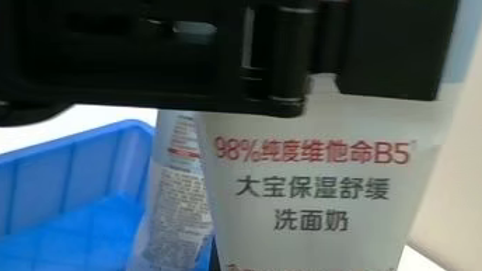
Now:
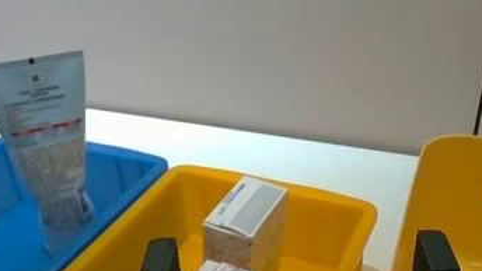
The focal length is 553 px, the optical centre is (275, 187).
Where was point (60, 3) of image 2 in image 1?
out of view
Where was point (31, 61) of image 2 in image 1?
hidden
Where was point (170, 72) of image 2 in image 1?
hidden
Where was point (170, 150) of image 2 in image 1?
hidden
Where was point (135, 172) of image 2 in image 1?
hidden
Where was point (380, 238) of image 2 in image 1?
out of view
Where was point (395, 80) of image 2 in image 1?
out of view
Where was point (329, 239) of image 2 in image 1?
out of view
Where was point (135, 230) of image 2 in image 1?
out of view
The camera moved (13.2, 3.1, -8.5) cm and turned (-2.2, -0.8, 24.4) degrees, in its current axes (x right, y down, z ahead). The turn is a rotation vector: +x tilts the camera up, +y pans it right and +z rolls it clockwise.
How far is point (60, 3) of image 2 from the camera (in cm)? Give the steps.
Same point in image 1: out of view, so can't triangulate
Estimated depth ≈ 65.6 cm
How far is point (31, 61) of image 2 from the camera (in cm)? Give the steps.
Same point in image 1: hidden, so can't triangulate
Estimated depth ≈ 37.4 cm
